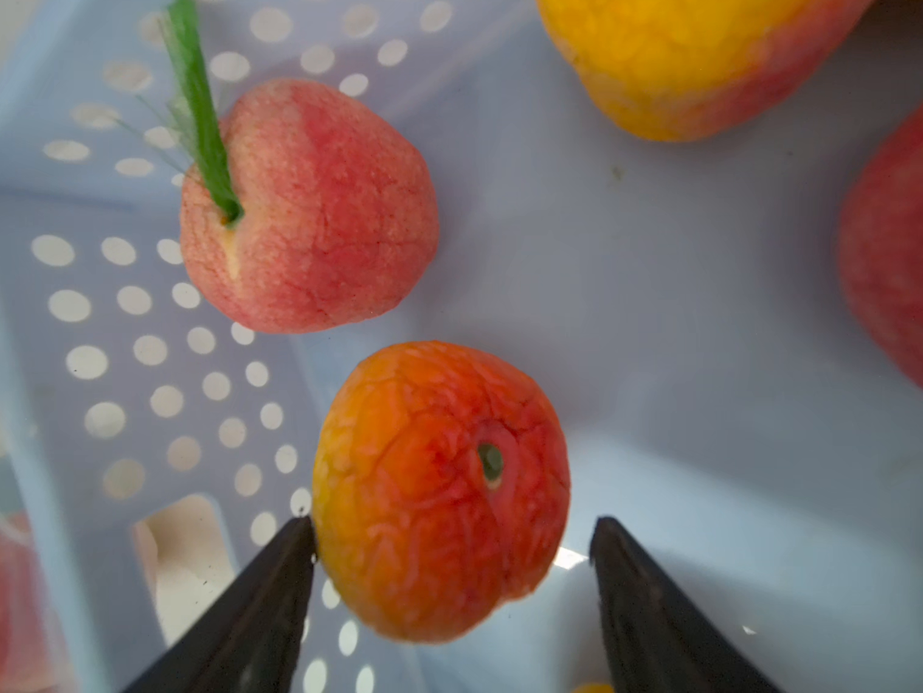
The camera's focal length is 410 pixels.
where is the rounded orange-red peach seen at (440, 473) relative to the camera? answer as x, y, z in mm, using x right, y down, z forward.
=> -2, 28, 76
